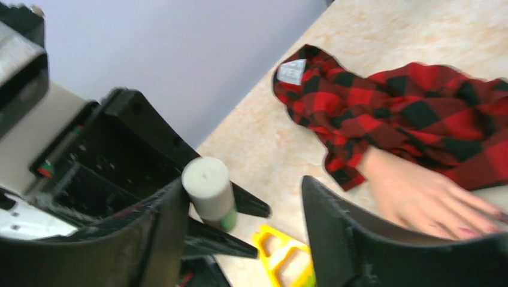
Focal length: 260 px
The range from the camera to the red-and-black plaid cloth sleeve is 0.338 m.
The separation between the fingertips and the bottle measures 0.030 m.
